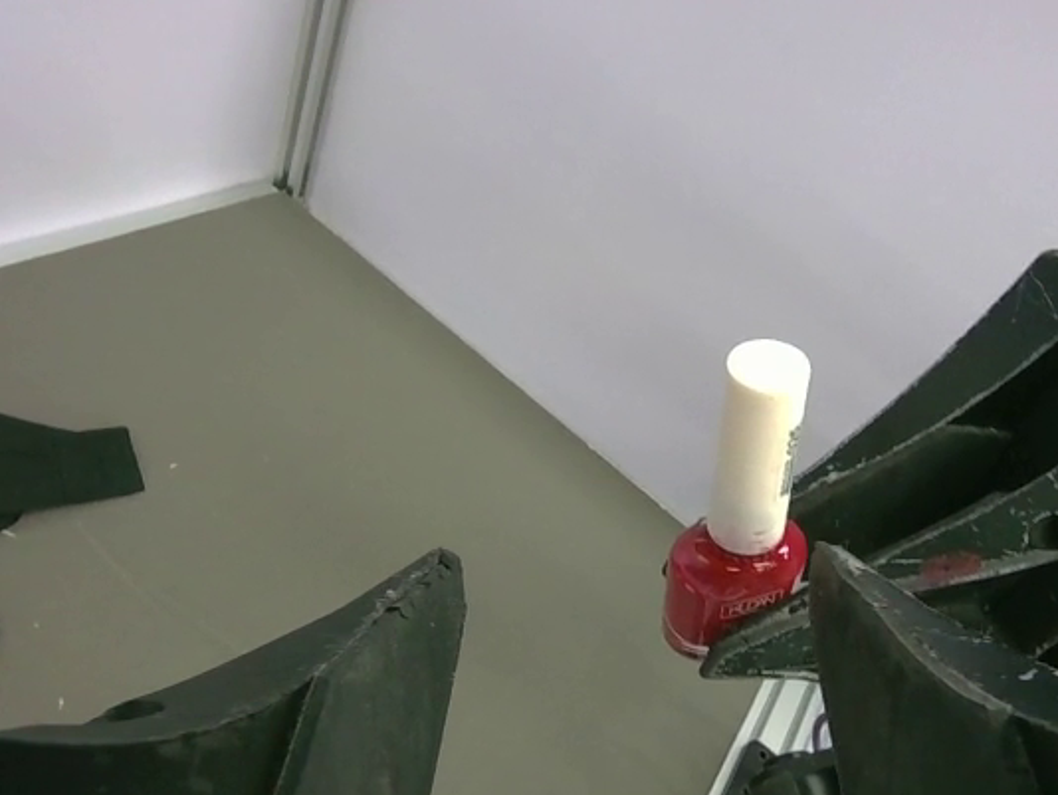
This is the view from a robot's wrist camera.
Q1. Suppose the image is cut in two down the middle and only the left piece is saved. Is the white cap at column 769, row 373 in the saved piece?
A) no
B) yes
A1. A)

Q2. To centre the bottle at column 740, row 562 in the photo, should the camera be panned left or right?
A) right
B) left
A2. A)

